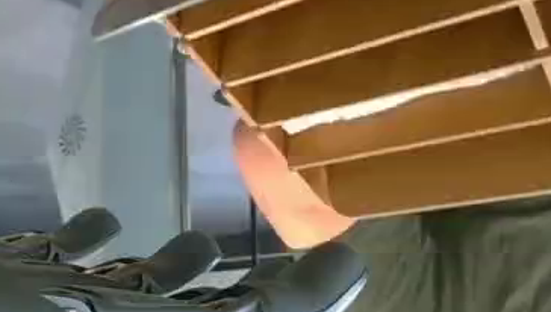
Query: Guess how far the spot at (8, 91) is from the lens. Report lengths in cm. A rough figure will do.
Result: around 235 cm
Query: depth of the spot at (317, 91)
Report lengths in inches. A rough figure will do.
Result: around 10 in
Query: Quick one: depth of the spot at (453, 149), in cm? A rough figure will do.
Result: around 27 cm
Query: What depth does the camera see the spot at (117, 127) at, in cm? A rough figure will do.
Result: around 135 cm
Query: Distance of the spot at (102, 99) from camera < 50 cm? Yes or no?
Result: no
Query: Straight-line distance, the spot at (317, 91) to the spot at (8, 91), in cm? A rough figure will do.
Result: around 235 cm
